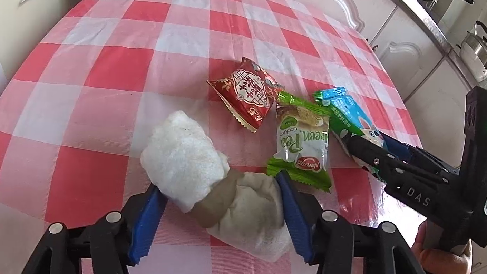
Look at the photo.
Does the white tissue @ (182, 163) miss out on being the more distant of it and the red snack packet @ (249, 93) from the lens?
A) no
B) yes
B)
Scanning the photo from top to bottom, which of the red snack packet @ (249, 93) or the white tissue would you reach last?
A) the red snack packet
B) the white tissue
B)
